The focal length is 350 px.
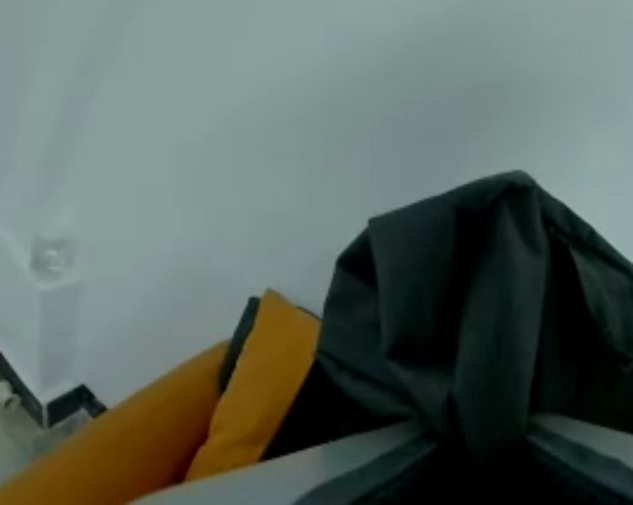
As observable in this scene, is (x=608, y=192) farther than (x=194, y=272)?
No

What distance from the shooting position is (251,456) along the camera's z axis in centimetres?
37.3

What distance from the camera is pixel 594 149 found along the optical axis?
15.25 inches

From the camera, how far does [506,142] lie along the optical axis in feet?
1.434

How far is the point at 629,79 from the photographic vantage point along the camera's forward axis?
0.351 m

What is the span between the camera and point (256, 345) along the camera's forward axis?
0.447 metres

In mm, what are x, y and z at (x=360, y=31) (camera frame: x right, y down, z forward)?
(43, -329, 494)

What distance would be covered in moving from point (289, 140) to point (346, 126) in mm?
90

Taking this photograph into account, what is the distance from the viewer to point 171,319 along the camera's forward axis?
69.4 centimetres

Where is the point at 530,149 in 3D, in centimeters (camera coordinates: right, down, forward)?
(28.8, -15.0, 42.5)

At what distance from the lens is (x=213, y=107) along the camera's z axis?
601mm

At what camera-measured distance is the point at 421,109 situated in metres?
0.478

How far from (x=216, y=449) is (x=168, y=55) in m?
0.617

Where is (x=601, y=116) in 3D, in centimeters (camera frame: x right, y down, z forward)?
(38.9, -20.5, 37.7)

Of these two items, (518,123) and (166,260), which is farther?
(166,260)

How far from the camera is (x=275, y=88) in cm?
55.1

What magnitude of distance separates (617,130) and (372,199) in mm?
387

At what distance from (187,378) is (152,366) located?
274 mm

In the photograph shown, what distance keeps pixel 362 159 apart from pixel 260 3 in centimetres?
31.3

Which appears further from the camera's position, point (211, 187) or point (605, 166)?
point (211, 187)

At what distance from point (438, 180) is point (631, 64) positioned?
1.177 ft
